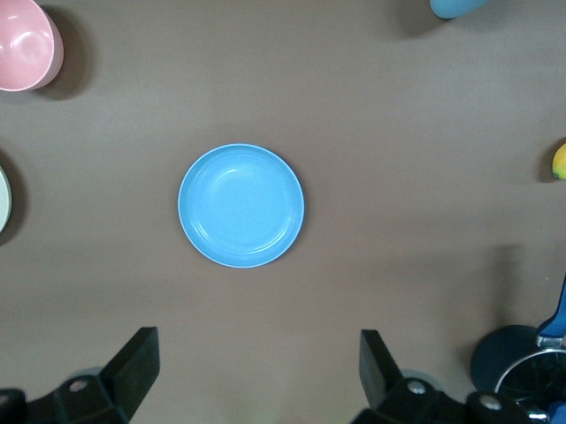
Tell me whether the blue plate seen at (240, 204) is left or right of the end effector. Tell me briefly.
left

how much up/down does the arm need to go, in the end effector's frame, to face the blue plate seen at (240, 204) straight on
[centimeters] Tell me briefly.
Move 2.8cm up.

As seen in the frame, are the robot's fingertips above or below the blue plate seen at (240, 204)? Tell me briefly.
In the frame, the robot's fingertips are below the blue plate seen at (240, 204).

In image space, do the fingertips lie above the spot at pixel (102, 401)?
Yes.

